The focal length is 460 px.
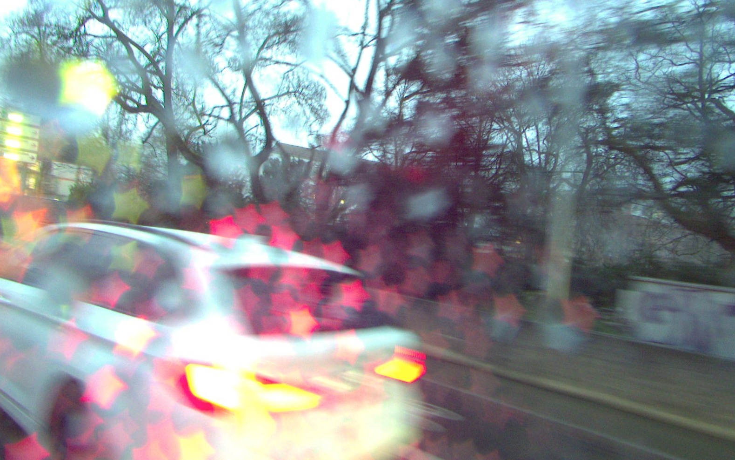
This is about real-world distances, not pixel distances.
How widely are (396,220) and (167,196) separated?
8.58 metres

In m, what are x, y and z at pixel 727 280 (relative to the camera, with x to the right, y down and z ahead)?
(6.11, 0.83, 8.02)

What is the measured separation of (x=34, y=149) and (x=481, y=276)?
22124 millimetres

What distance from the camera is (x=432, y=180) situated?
8.23 metres

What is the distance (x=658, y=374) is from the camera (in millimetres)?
5118

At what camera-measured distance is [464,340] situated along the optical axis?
6398 millimetres

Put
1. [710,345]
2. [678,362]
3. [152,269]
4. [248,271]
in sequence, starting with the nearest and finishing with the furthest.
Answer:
[248,271]
[152,269]
[678,362]
[710,345]

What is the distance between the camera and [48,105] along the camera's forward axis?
21.0m

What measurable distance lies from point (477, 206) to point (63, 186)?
21498 millimetres

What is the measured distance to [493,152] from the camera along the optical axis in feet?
28.3

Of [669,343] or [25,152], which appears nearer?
[669,343]

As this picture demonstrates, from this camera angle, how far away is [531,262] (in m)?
8.66

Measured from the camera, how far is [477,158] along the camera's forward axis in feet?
27.5

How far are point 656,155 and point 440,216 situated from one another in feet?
11.5

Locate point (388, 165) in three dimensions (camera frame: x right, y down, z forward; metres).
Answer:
(0.38, -1.15, 8.52)

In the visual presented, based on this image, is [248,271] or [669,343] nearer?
[248,271]

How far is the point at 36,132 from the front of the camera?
20949 millimetres

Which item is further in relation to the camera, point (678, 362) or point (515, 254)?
point (515, 254)

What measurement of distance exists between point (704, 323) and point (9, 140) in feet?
83.5

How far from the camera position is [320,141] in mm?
15964

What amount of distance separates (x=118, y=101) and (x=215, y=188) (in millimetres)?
5492

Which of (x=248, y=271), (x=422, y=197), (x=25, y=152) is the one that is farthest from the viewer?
(x=25, y=152)

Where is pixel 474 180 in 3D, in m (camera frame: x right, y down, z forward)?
(1.99, -0.88, 8.67)
